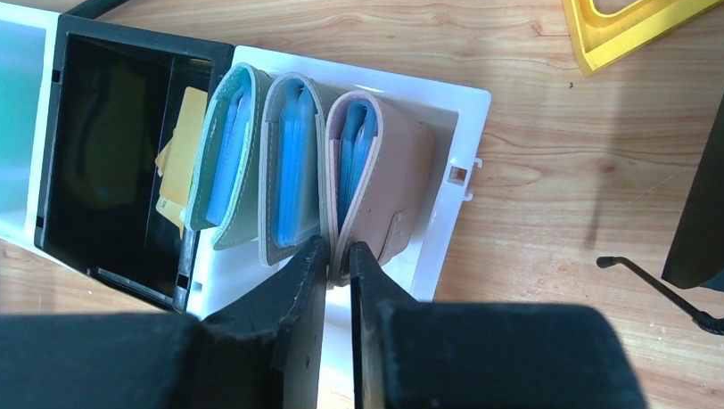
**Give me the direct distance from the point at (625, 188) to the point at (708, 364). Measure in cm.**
9.9 cm.

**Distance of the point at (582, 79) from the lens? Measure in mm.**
207 mm.

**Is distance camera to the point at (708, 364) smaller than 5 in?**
Nope.

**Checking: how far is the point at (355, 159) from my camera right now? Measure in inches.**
5.5 in.

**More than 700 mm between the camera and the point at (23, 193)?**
Nope.

